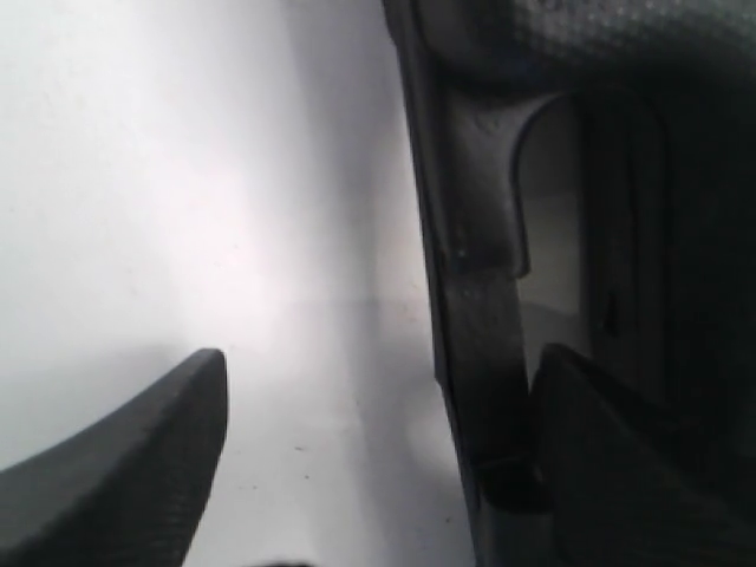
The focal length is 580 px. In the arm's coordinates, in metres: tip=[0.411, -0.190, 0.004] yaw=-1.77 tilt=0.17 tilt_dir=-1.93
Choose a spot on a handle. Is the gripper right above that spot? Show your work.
Handle: at (478, 344)
Spot straight below the gripper: (366, 348)
Error right in the image ≈ 0.015 m
Error up in the image ≈ 0.020 m
Image right, in the arm's axes = (cos(yaw), sin(yaw)) = (cos(-1.77), sin(-1.77)) = (-0.198, -0.980)
Image up, in the arm's axes = (-sin(yaw), cos(yaw)) = (0.980, -0.198)
Move = error right × image right + error up × image up = 0.015 × (-0.198, -0.980) + 0.020 × (0.980, -0.198) = (0.017, -0.019) m
New position = tip + move = (0.411, -0.190) + (0.017, -0.019) = (0.428, -0.209) m
Distance to move = √(0.017² + (-0.019)²) = 0.025 m
Lined up (within 0.02 m)? 0.025 ≥ 0.02, so no
